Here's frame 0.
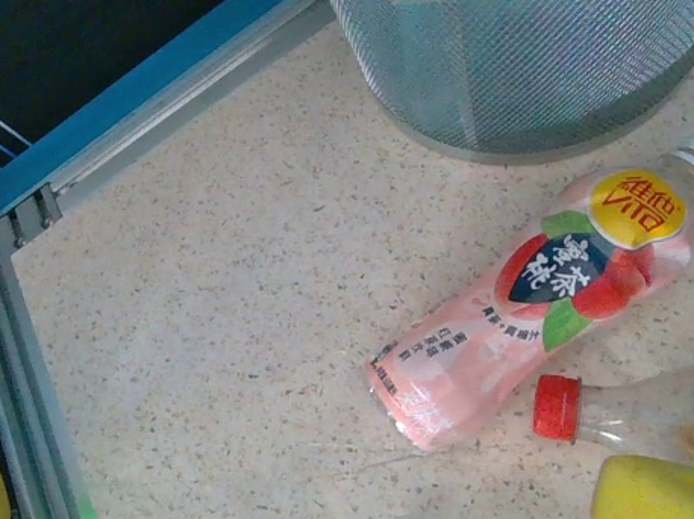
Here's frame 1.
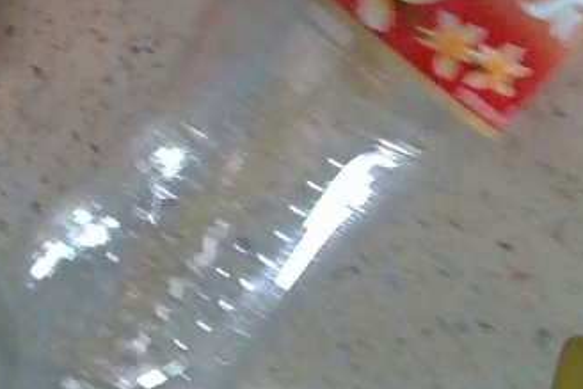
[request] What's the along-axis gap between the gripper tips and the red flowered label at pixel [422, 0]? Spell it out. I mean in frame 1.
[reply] four centimetres
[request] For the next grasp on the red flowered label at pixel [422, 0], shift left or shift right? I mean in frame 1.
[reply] right
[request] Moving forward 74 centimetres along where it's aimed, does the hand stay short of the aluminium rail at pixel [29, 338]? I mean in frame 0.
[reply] no
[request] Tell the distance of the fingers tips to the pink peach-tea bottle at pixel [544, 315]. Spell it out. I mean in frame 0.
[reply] twenty-one centimetres
